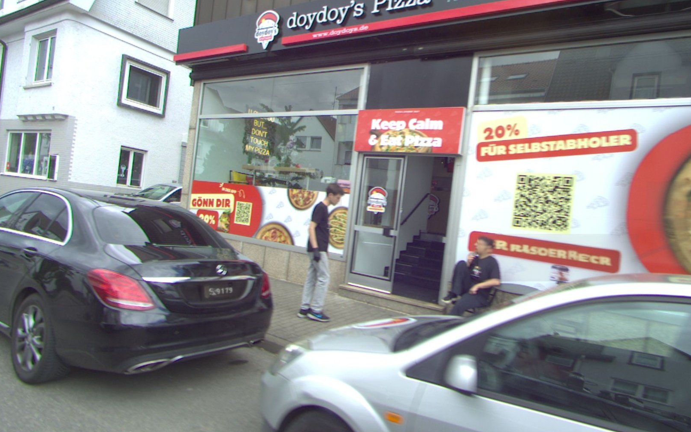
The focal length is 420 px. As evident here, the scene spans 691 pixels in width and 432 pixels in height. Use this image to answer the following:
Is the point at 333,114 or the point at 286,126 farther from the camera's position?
the point at 286,126

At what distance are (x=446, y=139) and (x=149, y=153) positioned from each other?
1229 cm

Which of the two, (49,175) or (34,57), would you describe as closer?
(49,175)

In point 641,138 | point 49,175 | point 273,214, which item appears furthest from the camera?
point 49,175

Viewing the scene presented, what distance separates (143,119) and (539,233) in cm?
1366

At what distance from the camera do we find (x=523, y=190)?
556 centimetres

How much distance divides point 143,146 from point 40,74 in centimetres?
380

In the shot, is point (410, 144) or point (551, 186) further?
point (410, 144)

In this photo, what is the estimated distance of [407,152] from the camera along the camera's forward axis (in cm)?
637

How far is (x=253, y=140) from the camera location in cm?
1060

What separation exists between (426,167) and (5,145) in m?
15.2

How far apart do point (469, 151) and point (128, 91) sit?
12602 mm

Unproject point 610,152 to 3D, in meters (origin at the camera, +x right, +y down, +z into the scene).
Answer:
(3.23, -0.75, 5.00)

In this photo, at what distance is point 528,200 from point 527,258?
735 millimetres

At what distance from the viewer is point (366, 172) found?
7071mm

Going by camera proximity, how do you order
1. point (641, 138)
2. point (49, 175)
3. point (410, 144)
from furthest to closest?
point (49, 175) > point (410, 144) > point (641, 138)

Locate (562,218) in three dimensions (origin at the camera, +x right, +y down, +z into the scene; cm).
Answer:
(278, 3, 527)

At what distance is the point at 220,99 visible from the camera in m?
9.87

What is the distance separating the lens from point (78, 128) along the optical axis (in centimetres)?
1328

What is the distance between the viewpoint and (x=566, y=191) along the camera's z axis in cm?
524

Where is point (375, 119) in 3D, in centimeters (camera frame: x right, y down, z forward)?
(48, -148, 675)

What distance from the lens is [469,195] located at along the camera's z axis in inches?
235

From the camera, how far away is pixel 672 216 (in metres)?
4.65
